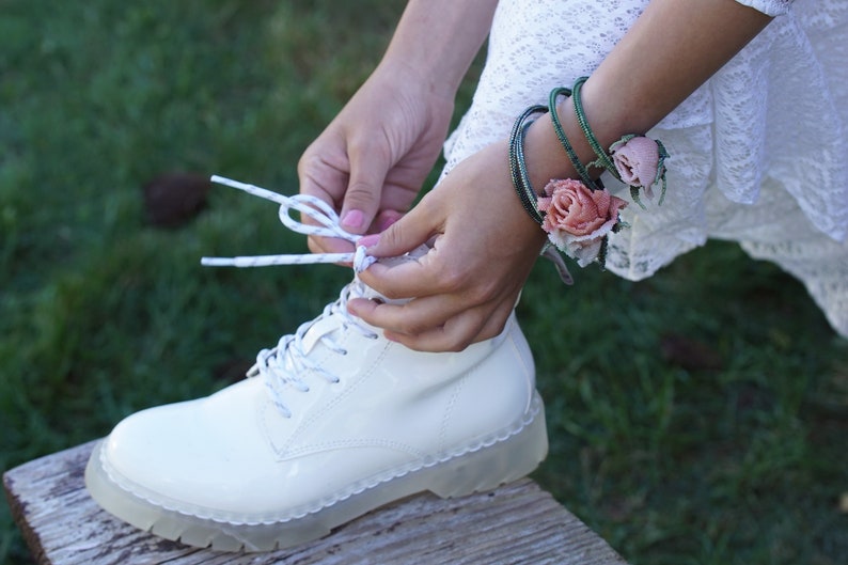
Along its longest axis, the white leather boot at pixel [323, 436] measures 26.2 centimeters.
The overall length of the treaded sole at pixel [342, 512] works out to 25.8 centimeters.
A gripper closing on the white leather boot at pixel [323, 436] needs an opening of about 11.5 centimeters.
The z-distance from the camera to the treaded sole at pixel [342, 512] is 85.1 centimeters.
